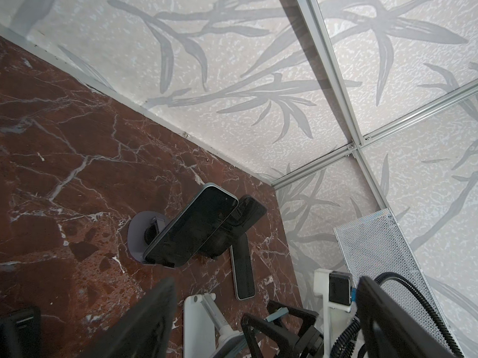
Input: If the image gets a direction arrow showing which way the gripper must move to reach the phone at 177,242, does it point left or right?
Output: left
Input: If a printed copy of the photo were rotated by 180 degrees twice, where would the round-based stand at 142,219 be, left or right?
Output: left
